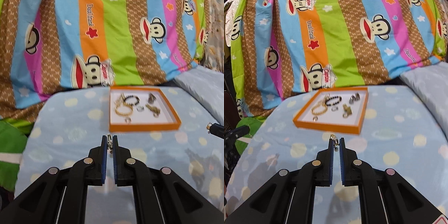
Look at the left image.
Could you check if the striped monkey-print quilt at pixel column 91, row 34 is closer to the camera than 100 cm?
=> Yes
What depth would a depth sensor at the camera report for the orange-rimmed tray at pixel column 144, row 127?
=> Approximately 28.9 cm
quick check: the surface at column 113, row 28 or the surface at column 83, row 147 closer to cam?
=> The surface at column 83, row 147
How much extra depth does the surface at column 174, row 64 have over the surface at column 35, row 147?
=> Approximately 35.4 cm
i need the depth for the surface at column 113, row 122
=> Approximately 32.7 cm
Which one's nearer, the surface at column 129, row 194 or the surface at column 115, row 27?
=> The surface at column 129, row 194
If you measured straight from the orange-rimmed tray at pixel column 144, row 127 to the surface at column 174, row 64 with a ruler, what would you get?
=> Approximately 55.2 cm
